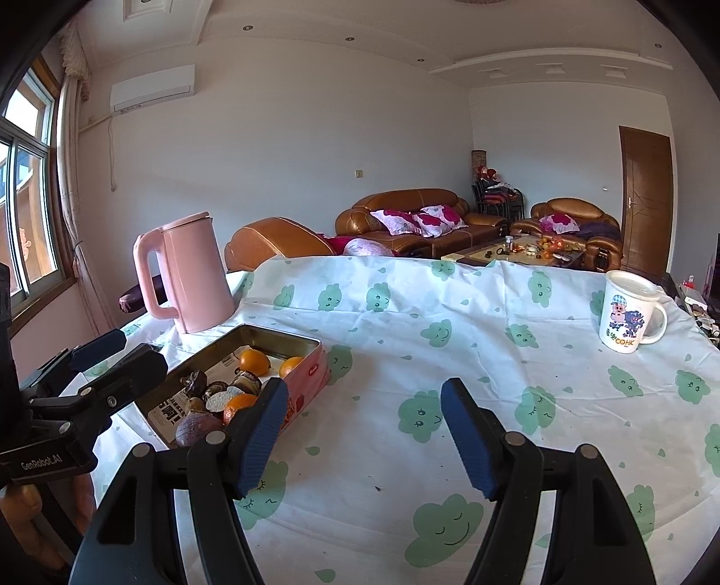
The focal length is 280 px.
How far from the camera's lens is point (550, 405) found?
219 mm

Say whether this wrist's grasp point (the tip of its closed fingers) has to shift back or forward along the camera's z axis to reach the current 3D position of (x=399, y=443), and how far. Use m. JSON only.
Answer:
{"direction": "forward", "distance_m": 0.094}

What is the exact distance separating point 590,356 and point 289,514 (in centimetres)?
39.3

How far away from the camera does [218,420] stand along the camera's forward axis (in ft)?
0.705

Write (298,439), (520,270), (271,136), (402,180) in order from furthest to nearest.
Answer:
(402,180), (271,136), (520,270), (298,439)

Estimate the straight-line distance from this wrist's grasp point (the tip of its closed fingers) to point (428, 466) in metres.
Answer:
0.126

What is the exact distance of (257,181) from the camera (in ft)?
7.302

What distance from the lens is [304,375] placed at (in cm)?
27.5

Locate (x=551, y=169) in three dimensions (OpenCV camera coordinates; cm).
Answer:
(280.3, -209.3, 301.8)

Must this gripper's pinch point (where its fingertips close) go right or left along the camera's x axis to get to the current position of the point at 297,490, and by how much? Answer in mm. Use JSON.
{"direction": "left", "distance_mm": 54}

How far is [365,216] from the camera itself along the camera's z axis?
2.650 meters

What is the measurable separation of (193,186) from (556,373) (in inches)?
102.99

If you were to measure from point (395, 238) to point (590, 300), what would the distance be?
6.732 feet

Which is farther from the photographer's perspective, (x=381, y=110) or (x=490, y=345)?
(x=381, y=110)

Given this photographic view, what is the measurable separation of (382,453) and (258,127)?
9.153ft

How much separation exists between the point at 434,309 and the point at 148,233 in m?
0.518

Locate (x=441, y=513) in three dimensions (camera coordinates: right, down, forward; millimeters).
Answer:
(57, 148, 156)

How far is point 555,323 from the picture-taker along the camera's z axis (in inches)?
14.03

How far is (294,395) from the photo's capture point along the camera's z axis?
0.262m

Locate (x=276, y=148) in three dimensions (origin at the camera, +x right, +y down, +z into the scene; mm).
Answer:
(-829, -1551, 2228)

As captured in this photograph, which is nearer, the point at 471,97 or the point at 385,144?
the point at 385,144

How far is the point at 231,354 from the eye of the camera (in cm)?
35.9

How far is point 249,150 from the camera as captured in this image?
6.828ft

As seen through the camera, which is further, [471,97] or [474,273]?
[471,97]

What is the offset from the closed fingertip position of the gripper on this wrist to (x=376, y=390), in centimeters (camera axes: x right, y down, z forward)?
(1.3, 5.1, 16.2)

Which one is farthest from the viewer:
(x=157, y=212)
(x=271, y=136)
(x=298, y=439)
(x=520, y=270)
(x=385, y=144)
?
(x=385, y=144)

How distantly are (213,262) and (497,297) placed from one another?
0.512 metres
